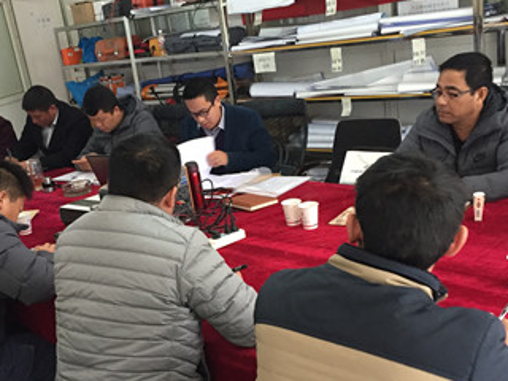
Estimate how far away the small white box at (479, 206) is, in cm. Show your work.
Opposite edges: (478, 191), (478, 221)
True size ≈ 9.9 cm
Size in the image = 221 − 191 = 30 px
Focal length ≈ 660 px
Distance = focal length × true size ÷ size in the image = 660 × 9.9 ÷ 30 = 217.8 cm
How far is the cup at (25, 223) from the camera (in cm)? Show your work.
Opposite edges: (28, 210), (22, 236)
True size ≈ 11.3 cm
Size in the image = √((28 − 22)² + (236 − 210)²) = 27 px
Distance = focal length × true size ÷ size in the image = 660 × 11.3 ÷ 27 = 276.2 cm
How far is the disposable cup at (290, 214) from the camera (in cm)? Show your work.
Opposite edges: (291, 198), (291, 227)
True size ≈ 10.5 cm
Size in the image = 227 − 198 = 29 px
Distance = focal length × true size ÷ size in the image = 660 × 10.5 ÷ 29 = 239.0 cm
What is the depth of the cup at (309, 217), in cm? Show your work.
Opposite edges: (309, 200), (309, 230)
True size ≈ 9.9 cm
Size in the image = 230 − 200 = 30 px
Distance = focal length × true size ÷ size in the image = 660 × 9.9 ÷ 30 = 217.8 cm
